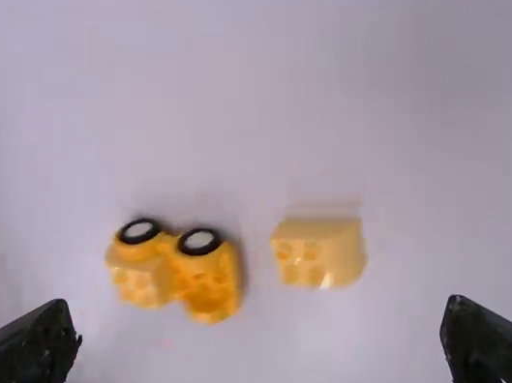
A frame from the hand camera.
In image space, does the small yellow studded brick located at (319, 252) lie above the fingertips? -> Yes.
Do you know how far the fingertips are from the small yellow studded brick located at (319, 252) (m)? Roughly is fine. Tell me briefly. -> Looks like 0.11m.
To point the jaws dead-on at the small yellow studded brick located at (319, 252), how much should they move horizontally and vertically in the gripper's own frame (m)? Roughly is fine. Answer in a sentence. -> You'd move 0.03m right and 0.05m down.
